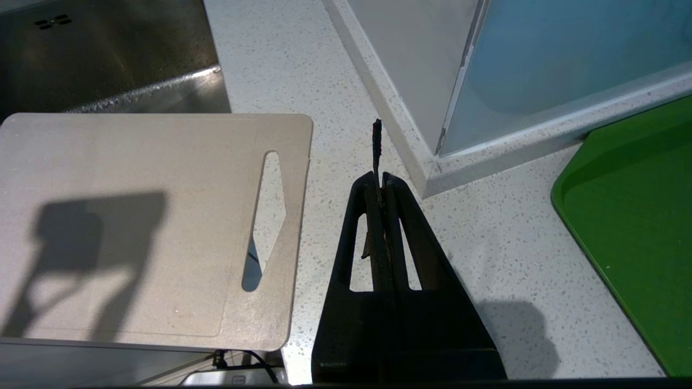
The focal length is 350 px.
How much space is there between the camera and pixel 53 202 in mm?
398

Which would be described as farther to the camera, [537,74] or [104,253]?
[104,253]

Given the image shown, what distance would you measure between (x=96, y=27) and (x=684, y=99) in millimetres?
910

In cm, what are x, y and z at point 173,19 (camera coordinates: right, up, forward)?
(-33.4, 34.6, 66.7)

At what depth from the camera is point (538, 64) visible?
0.874 feet

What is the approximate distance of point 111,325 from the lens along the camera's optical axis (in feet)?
1.088

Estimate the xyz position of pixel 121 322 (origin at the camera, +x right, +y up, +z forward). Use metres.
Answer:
(-0.217, -0.121, 0.333)

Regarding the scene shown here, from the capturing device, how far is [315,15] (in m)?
0.522

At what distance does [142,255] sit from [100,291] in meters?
0.049

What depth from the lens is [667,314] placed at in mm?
337

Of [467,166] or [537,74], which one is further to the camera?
[467,166]

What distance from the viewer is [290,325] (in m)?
0.337

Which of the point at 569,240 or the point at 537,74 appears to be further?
the point at 569,240

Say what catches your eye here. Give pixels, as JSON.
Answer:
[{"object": "thin dark strip", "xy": [376, 141]}]

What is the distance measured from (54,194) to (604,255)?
2.043ft

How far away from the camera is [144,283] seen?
1.153 ft

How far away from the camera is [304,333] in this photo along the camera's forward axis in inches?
13.23

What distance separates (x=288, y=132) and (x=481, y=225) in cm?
25.5
